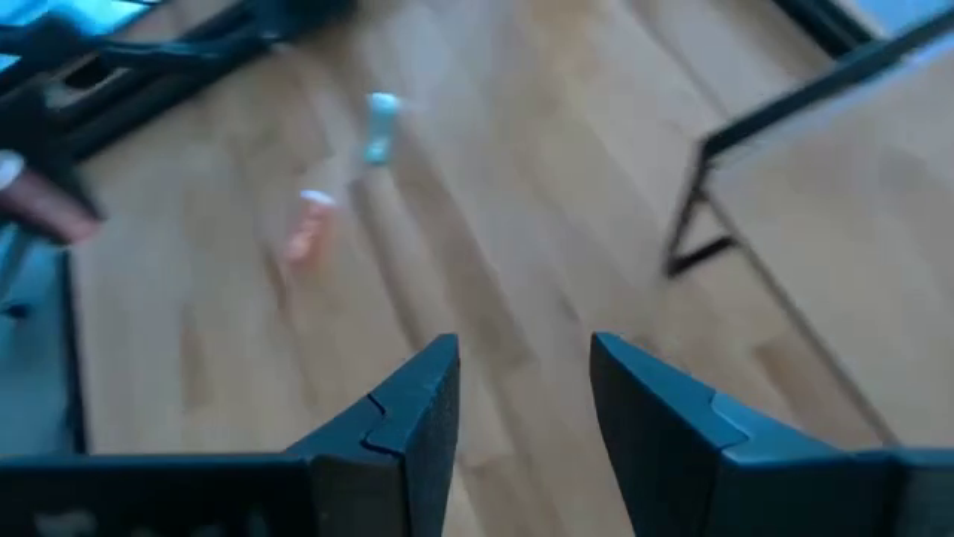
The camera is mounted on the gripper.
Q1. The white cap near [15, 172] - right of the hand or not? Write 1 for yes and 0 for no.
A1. 0

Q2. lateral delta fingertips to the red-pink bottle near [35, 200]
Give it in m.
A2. Left 0.278 m.

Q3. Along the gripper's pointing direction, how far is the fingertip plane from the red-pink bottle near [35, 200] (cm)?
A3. 18.1 cm.

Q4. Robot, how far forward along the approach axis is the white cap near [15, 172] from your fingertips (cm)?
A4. 18.2 cm.

